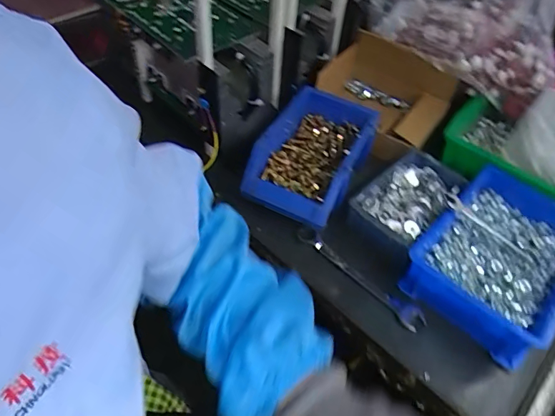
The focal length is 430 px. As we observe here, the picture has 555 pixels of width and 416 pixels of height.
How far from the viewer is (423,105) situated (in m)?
0.625

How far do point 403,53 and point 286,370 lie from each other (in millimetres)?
479

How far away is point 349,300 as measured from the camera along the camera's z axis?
1.543ft

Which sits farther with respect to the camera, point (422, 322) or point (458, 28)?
point (458, 28)

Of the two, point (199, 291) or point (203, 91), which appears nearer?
point (199, 291)

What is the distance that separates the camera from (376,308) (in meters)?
0.461

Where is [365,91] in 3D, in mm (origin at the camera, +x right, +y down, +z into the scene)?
(142, -188, 698)

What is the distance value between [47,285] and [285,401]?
0.594 feet

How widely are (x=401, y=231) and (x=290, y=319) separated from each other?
20.7cm

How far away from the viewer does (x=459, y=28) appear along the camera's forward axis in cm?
57.4

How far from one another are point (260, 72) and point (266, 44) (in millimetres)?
41

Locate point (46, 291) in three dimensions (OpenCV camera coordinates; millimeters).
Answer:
(-96, 35, 186)

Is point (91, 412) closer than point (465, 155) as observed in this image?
Yes

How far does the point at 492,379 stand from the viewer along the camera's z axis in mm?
414

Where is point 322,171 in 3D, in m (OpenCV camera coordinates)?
(0.059, -0.047, 0.554)

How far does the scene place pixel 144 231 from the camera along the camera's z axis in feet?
0.833

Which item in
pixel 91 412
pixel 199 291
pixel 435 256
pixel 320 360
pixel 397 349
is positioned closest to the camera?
pixel 91 412

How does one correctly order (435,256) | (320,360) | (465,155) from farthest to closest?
(465,155)
(435,256)
(320,360)

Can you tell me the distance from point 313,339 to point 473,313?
0.189 meters

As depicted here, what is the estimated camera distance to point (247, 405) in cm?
30.6

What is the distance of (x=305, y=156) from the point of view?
56.5 centimetres

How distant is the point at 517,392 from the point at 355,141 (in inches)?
14.00

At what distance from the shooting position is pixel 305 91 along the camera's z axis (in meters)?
0.595
